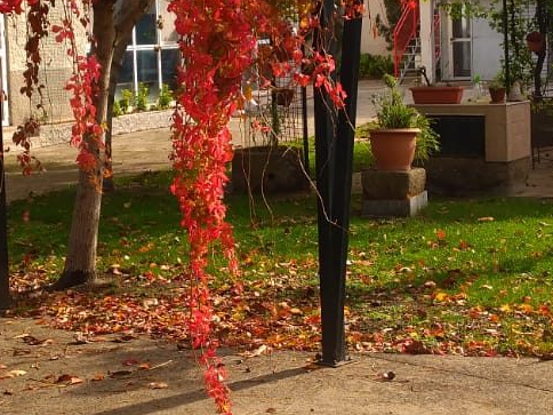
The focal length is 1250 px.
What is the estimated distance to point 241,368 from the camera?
22.1 ft

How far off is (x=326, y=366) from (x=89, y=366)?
1.28m

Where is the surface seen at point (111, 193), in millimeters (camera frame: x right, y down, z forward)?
(-1712, -141, 12934)

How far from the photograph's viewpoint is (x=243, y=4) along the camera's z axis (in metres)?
4.71

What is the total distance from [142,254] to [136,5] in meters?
2.25

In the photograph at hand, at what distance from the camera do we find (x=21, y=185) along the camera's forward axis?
45.7 ft

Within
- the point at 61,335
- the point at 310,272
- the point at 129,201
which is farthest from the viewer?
the point at 129,201

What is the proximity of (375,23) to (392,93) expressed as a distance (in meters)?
4.16

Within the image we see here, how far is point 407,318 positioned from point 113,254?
3121 millimetres

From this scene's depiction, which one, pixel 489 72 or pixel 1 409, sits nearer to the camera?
pixel 1 409

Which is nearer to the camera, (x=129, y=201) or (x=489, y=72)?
(x=129, y=201)

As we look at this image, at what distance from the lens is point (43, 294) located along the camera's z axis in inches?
342

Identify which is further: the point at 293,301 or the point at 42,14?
the point at 293,301

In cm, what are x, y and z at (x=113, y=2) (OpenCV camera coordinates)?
(-110, -139, 839)

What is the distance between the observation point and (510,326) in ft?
24.5

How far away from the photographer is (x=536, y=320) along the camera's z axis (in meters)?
7.59

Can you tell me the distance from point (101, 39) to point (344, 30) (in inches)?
112

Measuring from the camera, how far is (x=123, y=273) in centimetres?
934

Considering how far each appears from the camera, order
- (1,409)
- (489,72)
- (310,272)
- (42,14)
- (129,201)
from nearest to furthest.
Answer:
1. (42,14)
2. (1,409)
3. (310,272)
4. (129,201)
5. (489,72)

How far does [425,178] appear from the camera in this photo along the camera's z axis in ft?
41.3

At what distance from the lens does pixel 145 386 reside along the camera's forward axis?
643 cm

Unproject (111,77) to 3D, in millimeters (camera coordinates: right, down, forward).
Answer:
(-1219, -960, 9164)

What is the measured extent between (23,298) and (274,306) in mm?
1755
